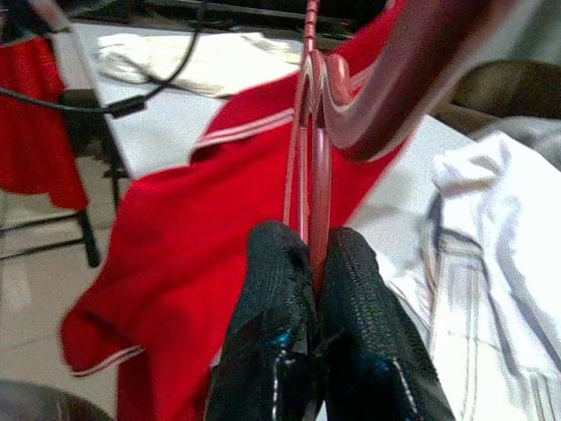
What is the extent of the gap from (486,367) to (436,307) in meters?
0.063

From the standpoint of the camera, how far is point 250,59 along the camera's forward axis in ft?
2.579

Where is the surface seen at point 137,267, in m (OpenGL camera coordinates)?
(-0.120, -0.050, -0.303)

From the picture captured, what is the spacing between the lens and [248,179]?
0.305 metres

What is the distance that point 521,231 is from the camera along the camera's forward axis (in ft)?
1.089

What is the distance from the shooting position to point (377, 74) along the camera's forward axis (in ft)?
0.173

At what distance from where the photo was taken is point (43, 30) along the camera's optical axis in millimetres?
275

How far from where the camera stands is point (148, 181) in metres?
0.309

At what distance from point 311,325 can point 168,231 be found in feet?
0.843

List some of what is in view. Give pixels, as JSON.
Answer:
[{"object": "hanger wire", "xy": [313, 174]}]

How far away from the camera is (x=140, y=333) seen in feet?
0.910

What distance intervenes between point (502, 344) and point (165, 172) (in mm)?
327

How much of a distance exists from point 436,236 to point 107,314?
330 mm

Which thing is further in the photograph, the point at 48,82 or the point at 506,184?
the point at 48,82

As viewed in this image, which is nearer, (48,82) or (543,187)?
(543,187)

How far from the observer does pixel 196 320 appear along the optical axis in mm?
258

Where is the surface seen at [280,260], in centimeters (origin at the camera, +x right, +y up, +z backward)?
(0.1, -1.0, -7.2)

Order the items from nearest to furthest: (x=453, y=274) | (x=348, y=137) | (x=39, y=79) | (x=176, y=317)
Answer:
(x=348, y=137), (x=176, y=317), (x=453, y=274), (x=39, y=79)
